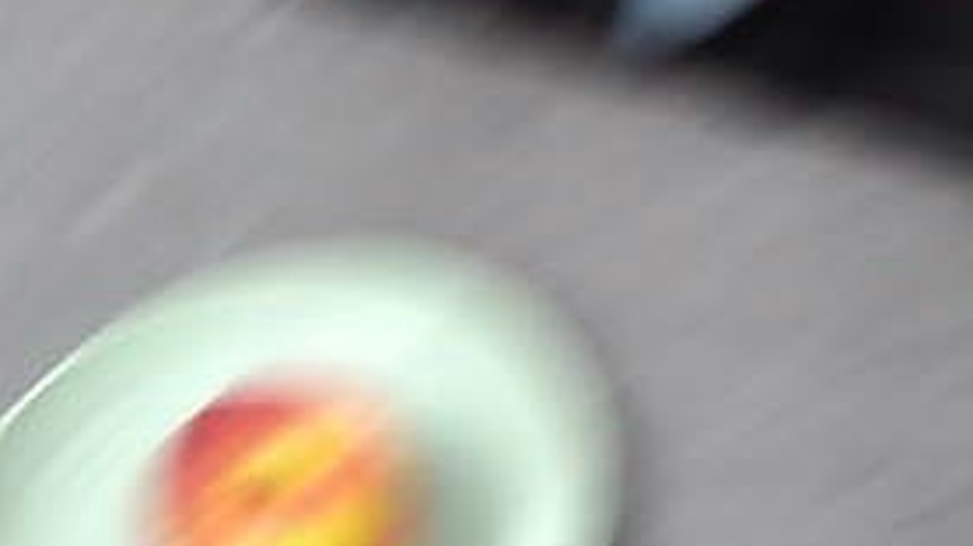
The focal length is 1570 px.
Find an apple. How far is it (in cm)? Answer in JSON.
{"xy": [285, 498], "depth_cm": 39.8}
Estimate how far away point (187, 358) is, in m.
0.519
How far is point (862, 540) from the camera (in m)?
0.442
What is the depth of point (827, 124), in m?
0.535
